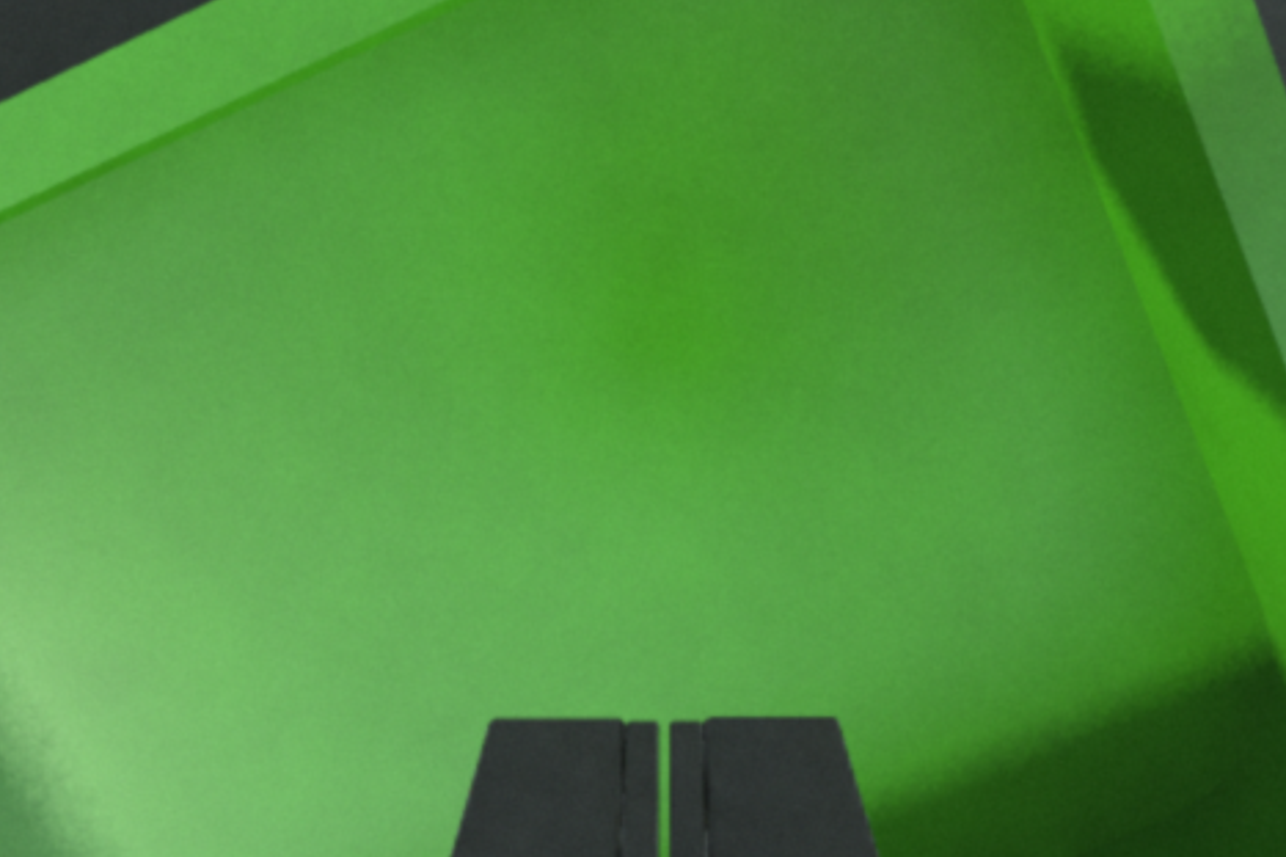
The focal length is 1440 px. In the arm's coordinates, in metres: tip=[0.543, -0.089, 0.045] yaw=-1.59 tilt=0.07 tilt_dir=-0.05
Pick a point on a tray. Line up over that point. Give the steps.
Tray: at (648, 411)
Where the gripper would land: (662, 540)
Gap right in the picture ≈ -0.002 m
Gap up in the picture ≈ 0.015 m
Picture right, in the arm's axes = (cos(yaw), sin(yaw)) = (cos(-1.59), sin(-1.59)) = (-0.019, -1.000)
Picture up, in the arm's axes = (-sin(yaw), cos(yaw)) = (1.000, -0.019)
Move = gap right × picture right + gap up × picture up = -0.002 × (-0.019, -1.000) + 0.015 × (1.000, -0.019) = (0.015, 0.002) m
New position = tip + move = (0.543, -0.089) + (0.015, 0.002) = (0.558, -0.087) m
Length of the move = √(0.015² + 0.002²) = 0.015 m
Already lined up (within 0.02 m)? 0.015 < 0.02, so yes
